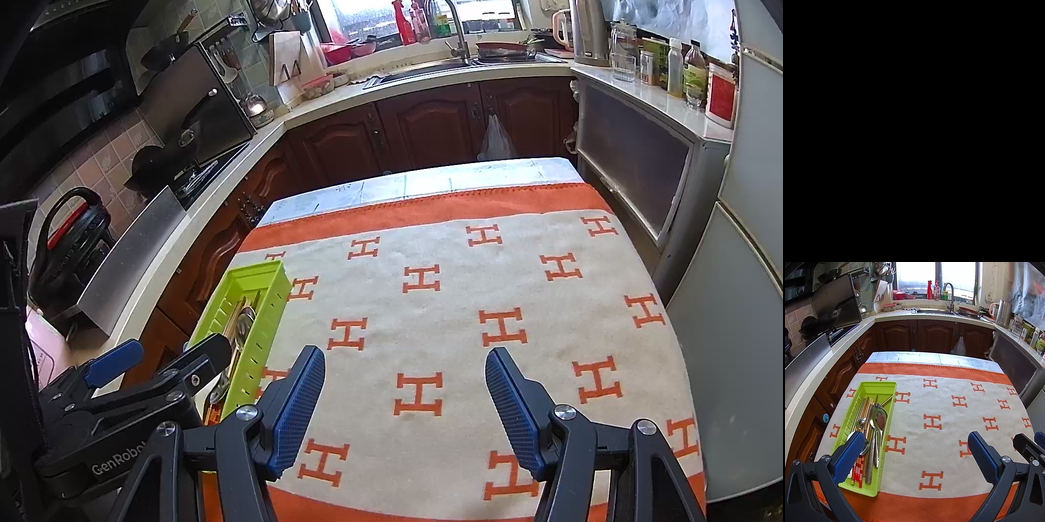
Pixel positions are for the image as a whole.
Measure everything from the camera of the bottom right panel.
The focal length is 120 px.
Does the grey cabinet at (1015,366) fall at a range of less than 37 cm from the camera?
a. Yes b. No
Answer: b.
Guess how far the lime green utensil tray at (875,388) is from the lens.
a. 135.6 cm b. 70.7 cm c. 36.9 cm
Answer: c.
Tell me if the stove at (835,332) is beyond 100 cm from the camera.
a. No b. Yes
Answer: a.
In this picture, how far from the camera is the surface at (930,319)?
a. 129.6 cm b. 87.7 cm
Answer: b.
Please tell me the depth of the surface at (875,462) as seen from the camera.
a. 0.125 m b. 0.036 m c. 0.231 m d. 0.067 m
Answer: c.
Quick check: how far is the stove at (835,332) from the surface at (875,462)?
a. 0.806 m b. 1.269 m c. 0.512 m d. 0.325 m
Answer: a.
